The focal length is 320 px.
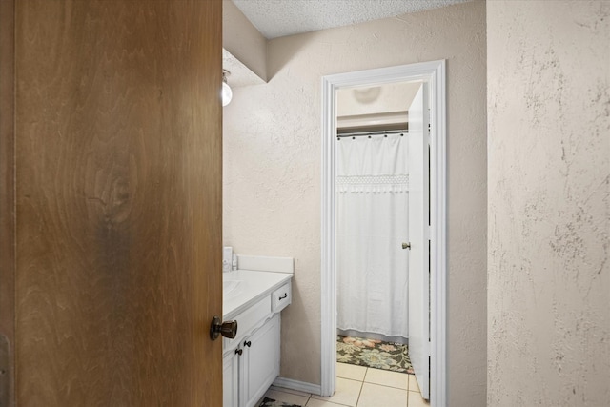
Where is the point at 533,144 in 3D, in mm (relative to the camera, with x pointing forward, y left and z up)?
(721, -515, 133)

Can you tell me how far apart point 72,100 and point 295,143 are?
1.71m

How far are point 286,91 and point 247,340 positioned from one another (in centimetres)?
156

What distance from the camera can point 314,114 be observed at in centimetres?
208

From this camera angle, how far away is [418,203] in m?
2.12

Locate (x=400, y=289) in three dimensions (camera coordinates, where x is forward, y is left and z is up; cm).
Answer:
(290, -87, -78)

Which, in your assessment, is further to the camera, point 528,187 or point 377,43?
point 377,43

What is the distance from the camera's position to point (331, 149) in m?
2.05

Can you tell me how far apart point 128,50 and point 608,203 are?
800 mm

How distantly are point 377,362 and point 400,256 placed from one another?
907mm

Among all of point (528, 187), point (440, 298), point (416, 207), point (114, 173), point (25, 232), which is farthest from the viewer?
point (416, 207)

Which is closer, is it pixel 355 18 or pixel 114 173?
pixel 114 173

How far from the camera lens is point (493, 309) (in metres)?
1.06

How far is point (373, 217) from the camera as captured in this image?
9.78 ft

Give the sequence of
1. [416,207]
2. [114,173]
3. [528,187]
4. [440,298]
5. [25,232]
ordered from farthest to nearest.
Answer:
[416,207] > [440,298] > [528,187] > [114,173] > [25,232]

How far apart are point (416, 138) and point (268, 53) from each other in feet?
3.88

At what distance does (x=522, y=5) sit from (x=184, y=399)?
4.04 ft

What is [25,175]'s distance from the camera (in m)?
0.40

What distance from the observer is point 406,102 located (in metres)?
2.79

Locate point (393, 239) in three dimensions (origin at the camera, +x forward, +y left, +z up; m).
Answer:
(2.91, -0.80, -0.33)

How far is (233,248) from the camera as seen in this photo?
230 centimetres

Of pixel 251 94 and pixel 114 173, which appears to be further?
pixel 251 94

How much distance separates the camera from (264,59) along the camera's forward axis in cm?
219
